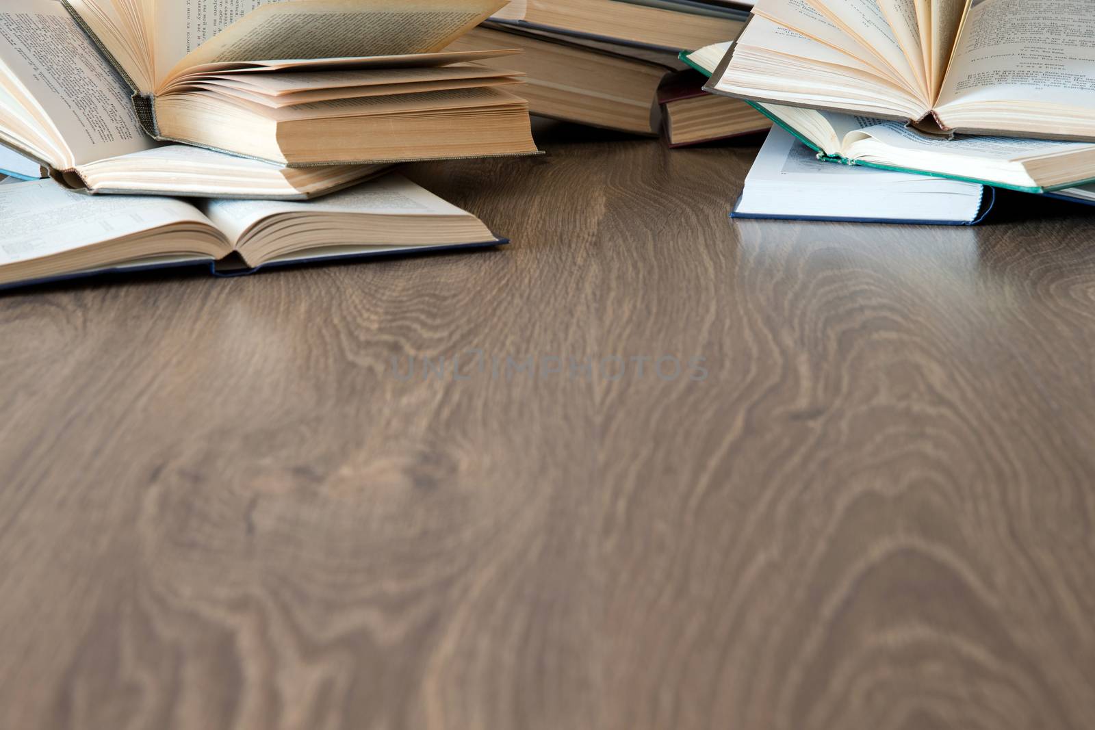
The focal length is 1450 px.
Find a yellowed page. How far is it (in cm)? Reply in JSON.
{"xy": [356, 79], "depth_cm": 66.0}
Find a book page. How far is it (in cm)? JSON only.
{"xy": [343, 202], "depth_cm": 63.2}
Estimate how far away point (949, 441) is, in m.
0.457
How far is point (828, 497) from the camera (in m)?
0.432
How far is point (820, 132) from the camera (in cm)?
71.1
